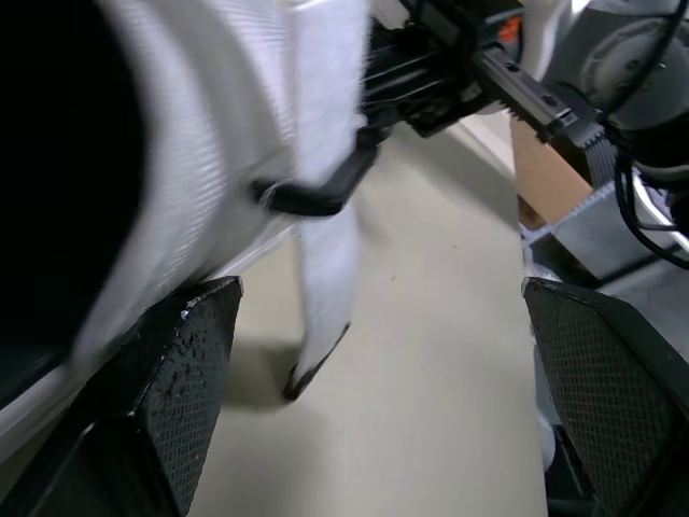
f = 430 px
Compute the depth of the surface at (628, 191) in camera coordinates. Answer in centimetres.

30.8 cm

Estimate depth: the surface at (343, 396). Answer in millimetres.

122 mm

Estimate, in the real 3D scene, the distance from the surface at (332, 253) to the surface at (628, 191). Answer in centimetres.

31.2 cm

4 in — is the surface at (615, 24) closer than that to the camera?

No

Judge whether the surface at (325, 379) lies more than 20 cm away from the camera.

No

